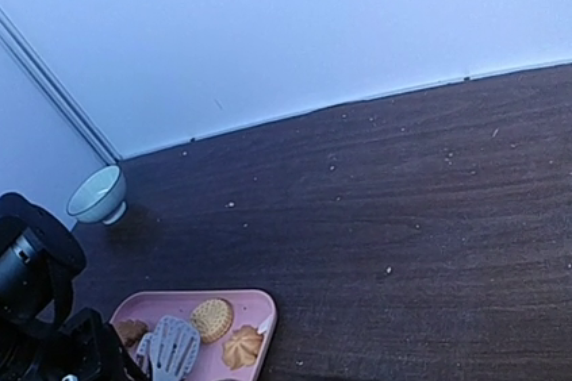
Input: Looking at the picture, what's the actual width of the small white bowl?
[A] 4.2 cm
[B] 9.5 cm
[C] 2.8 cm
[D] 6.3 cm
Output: B
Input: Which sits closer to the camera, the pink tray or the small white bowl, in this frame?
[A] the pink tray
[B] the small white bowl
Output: A
